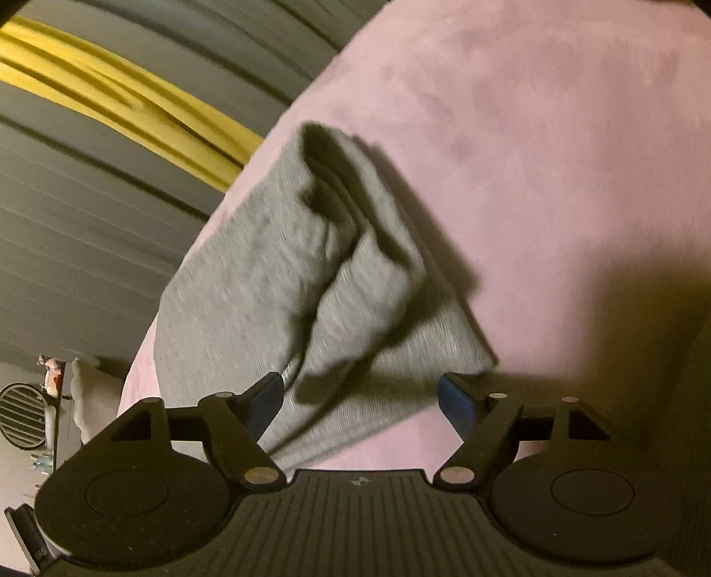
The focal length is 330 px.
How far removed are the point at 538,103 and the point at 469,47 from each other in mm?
104

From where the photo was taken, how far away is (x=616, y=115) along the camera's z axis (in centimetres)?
12.1

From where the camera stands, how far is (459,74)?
0.208 m

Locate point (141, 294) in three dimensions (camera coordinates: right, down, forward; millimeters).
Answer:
(-1011, -30, 1318)

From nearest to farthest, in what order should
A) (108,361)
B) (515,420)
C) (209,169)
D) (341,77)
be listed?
(515,420) < (341,77) < (209,169) < (108,361)

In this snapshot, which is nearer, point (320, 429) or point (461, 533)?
point (461, 533)

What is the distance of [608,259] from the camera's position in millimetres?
118

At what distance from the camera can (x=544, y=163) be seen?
0.150 meters

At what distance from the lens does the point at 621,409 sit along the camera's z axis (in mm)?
99

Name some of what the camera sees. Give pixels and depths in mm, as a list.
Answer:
- pink blanket (555, 155): 146 mm

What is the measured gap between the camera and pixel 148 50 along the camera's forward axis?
2.156 ft

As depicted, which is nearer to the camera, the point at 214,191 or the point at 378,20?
the point at 378,20

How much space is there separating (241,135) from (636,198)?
3.863 ft

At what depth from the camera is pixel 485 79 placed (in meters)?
0.189

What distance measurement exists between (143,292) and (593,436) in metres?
1.637

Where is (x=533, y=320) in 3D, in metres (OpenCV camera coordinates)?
(0.080, 0.009, 0.139)

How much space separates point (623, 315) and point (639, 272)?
0.021 metres

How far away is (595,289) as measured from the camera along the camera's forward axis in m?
0.120
